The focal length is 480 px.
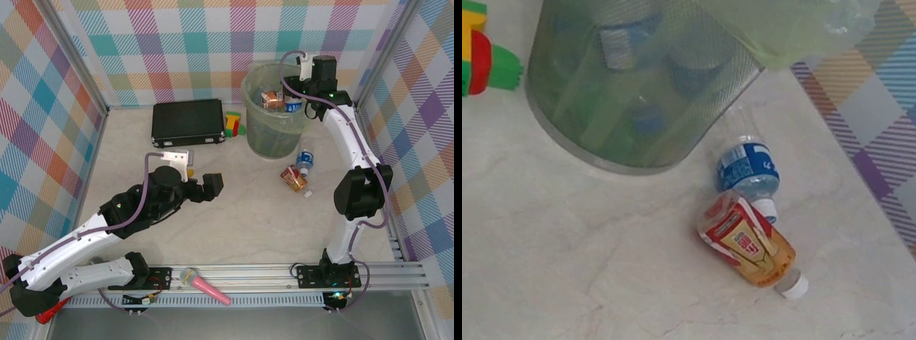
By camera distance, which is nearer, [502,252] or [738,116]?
[502,252]

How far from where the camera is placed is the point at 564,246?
1.403 feet

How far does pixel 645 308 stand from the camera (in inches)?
16.93

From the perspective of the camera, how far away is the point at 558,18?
0.43m

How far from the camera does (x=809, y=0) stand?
338mm

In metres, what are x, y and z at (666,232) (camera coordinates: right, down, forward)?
(-0.024, 0.066, 0.496)

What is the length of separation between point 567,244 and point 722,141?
27.4 centimetres

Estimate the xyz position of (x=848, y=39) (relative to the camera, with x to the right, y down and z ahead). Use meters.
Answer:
(0.119, -0.097, 0.373)

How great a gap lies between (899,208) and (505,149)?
2.025ft

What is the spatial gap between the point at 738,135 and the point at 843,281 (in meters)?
0.22

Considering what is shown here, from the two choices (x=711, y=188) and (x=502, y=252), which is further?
(x=711, y=188)

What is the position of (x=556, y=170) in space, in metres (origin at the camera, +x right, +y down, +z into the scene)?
(-0.135, 0.001, 0.476)

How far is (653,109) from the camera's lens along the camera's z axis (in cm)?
44.1

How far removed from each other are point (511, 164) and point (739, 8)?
10.10 inches

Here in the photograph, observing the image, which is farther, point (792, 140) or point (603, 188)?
point (792, 140)

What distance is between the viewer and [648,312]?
0.43 m

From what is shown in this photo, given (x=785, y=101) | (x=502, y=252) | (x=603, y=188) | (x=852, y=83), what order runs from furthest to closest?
1. (x=852, y=83)
2. (x=785, y=101)
3. (x=603, y=188)
4. (x=502, y=252)

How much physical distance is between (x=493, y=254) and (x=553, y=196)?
0.287 ft

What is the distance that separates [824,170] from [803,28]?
38.4cm

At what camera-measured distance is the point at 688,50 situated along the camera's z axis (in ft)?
1.27

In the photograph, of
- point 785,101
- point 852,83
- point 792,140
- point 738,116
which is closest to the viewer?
point 738,116

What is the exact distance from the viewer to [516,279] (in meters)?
0.39

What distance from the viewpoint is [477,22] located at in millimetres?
500
